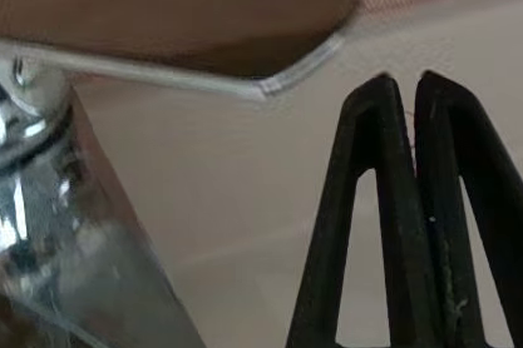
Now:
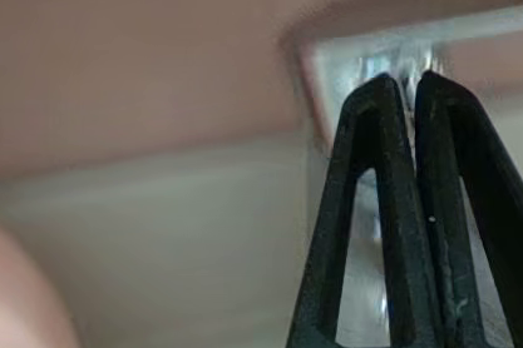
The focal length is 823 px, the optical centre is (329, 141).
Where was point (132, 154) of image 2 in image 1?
out of view
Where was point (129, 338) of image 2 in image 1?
out of view
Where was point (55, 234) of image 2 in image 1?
out of view
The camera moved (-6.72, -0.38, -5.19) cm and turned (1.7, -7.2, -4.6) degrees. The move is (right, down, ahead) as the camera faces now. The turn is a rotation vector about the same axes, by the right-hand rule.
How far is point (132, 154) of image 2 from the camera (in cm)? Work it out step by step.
In image 1: out of view, so can't triangulate
Depth ~ 26.9 cm
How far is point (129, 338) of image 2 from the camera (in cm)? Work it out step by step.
In image 1: out of view, so can't triangulate
Depth ~ 29.8 cm
